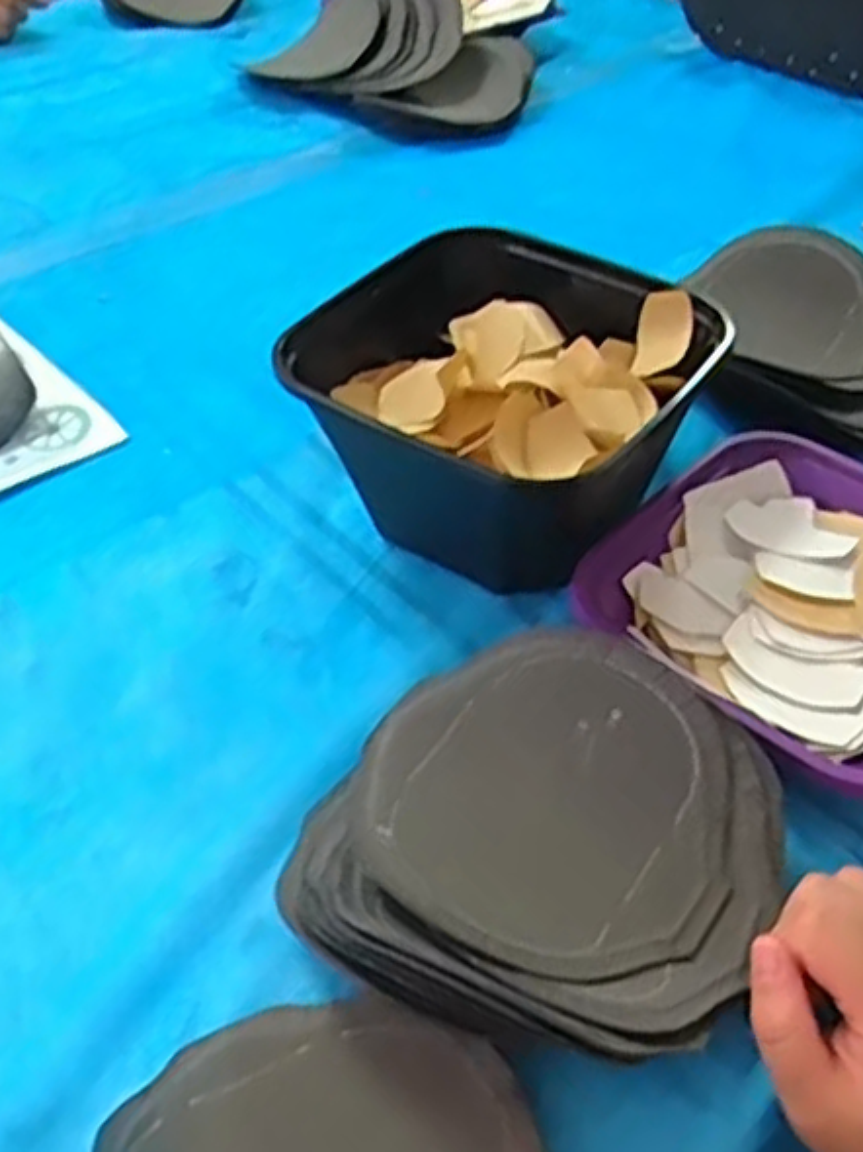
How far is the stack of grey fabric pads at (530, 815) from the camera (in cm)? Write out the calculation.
Edge pixels: (277, 880), (782, 880)
Actual size: about 18.9 cm
Apparent size = 782 - 277 = 505 px
Focal length: about 1160 px
Depth = focal length * actual size / apparent size = 1160 * 18.9 / 505 = 43.4 cm
